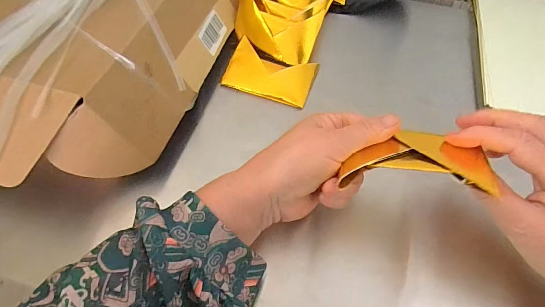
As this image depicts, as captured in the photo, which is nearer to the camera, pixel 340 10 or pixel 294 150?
pixel 294 150

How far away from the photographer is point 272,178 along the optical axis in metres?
0.250

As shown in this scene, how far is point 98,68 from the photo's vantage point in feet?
0.929

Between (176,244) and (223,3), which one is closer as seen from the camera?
(176,244)

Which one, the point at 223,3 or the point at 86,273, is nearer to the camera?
the point at 86,273

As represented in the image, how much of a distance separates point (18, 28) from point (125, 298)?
24.0 cm

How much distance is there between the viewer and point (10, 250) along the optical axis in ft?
0.985

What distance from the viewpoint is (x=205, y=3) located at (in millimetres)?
411

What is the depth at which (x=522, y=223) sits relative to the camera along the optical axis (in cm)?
23.9

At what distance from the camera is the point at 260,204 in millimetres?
252

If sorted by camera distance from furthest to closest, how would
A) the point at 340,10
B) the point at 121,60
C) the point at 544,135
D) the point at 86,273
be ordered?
1. the point at 340,10
2. the point at 121,60
3. the point at 544,135
4. the point at 86,273

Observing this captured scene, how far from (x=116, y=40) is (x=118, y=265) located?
0.186m

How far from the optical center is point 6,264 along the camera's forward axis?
0.302 metres

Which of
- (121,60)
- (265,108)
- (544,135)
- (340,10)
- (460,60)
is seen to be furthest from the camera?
(340,10)

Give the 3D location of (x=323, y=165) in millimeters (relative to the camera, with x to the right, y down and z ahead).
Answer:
(37, 9, 255)

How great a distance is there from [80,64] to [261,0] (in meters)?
0.239

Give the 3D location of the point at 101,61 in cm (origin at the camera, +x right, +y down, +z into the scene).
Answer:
(-14.1, -7.5, 28.6)

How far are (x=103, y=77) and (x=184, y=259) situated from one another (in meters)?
0.162

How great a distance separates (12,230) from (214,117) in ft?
0.687

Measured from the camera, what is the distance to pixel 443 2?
1.734 feet

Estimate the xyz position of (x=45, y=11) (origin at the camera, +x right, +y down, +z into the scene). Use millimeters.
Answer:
(-192, -120, 295)

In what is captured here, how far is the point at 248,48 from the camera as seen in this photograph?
1.373 feet

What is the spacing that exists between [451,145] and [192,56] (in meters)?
0.265
